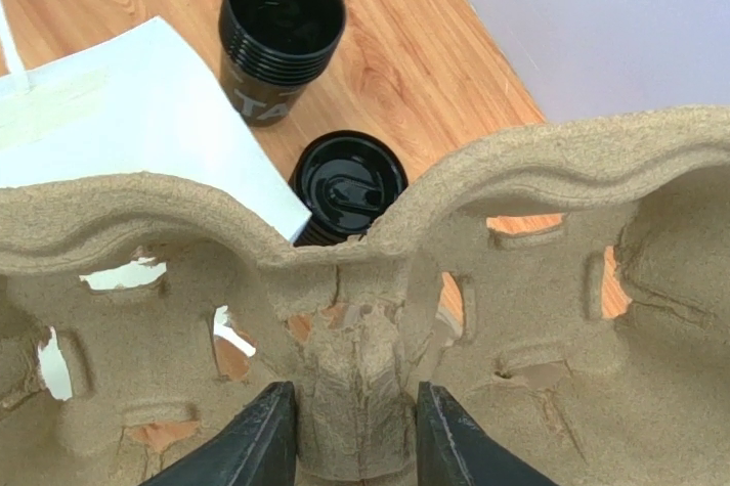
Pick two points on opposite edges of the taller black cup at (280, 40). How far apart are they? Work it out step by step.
Physical size ~ 8.6 cm
Edges: (221, 40), (338, 40)
Apparent size = 338 - 221 = 117 px
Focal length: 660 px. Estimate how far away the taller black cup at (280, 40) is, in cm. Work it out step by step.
Depth = focal length * physical size / apparent size = 660 * 8.6 / 117 = 48.5 cm
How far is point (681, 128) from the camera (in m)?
0.124
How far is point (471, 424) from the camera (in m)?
0.111
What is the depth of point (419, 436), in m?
0.106
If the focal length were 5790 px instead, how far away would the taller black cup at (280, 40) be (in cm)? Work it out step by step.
Depth = focal length * physical size / apparent size = 5790 * 8.6 / 117 = 425.6 cm
